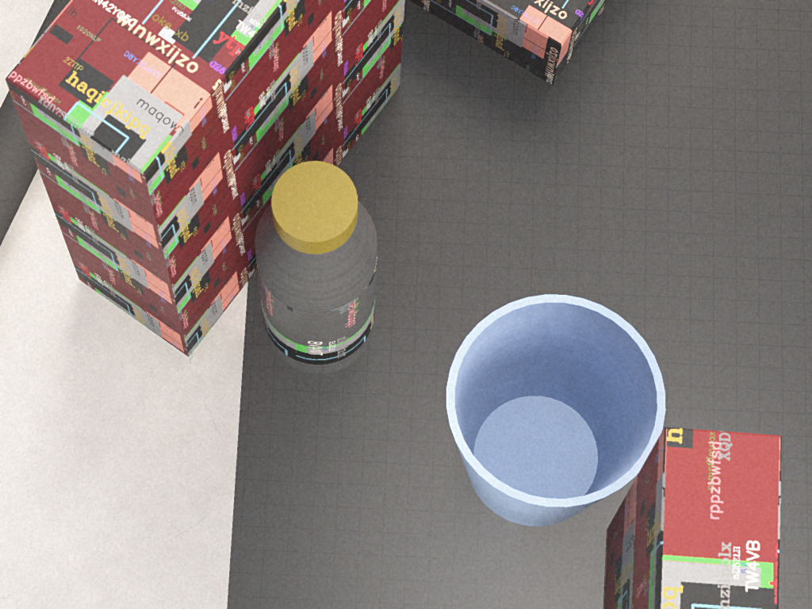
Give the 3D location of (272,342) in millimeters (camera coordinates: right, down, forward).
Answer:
(-54, 15, 893)

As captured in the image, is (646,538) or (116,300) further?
(116,300)

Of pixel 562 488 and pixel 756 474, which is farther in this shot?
pixel 562 488

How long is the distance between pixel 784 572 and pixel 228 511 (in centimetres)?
22.3

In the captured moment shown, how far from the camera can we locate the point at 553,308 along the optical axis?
822 mm

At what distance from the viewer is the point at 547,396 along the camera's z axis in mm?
898

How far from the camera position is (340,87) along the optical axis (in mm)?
854

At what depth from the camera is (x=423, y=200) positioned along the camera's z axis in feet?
3.04

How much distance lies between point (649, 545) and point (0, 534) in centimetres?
27.8

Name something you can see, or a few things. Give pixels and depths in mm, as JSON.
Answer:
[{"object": "bottle", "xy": [316, 270], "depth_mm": 792}, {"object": "cup", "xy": [553, 407], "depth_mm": 897}]

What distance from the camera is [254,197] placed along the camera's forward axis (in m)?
0.84

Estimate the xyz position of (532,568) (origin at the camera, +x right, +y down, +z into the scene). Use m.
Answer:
(0.050, 0.105, 0.881)

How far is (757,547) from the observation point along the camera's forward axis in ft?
2.34

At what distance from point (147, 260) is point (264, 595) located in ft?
0.51

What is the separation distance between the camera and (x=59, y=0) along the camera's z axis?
92.4 centimetres

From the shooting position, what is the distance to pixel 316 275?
0.79 metres

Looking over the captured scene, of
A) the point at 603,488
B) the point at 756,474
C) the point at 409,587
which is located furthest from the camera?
the point at 409,587

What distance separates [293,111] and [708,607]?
0.24m
